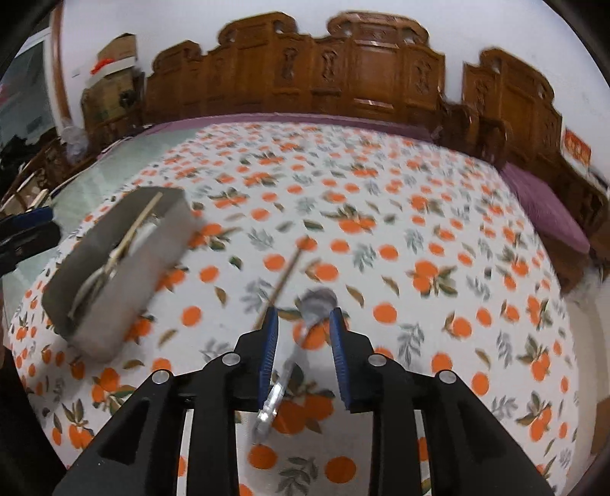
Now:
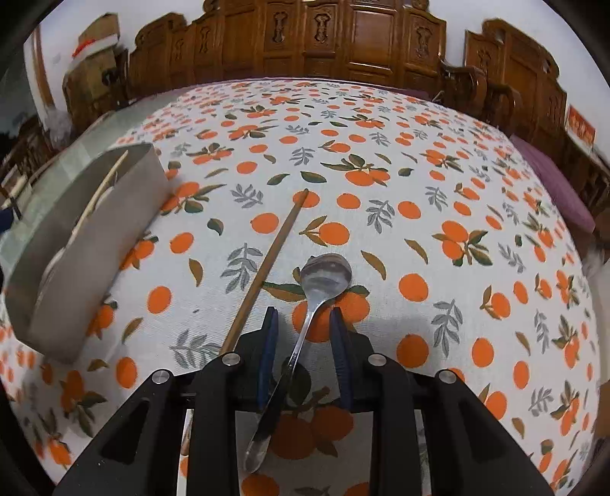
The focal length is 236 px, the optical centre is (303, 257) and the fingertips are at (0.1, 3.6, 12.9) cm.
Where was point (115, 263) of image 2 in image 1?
[151, 285]
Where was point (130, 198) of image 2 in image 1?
[166, 234]
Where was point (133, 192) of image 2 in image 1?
[169, 230]
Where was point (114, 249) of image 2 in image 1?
[152, 274]
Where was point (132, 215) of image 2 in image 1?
[167, 248]
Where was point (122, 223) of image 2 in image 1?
[159, 254]
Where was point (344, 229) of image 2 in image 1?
[334, 269]
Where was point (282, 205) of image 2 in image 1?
[287, 249]
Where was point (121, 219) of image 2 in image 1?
[159, 251]
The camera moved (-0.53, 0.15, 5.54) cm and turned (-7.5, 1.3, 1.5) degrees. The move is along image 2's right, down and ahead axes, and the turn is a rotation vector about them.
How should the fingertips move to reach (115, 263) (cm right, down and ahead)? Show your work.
Match in image 1: (151, 285)
Lens distortion: too large to triangulate
Depth ~ 14.5 cm
Right of the camera ~ -15.2 cm
Down from the camera ~ 0.4 cm
From the fingertips = (right, down, depth) - fingertips = (-15.2, 0.4, 14.5) - (0.1, 3.6, 12.9) = (-15.3, -3.2, 1.6) cm
Between the fingers? no
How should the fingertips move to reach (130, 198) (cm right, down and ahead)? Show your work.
Match in image 1: (166, 234)
Lens distortion: too large to triangulate
Depth ~ 14.8 cm
Right of the camera ~ -14.0 cm
Down from the camera ~ -4.8 cm
From the fingertips = (right, down, depth) - fingertips = (-14.0, -4.8, 14.8) - (0.1, 3.6, 12.9) = (-14.1, -8.4, 1.9) cm
Between the fingers? no
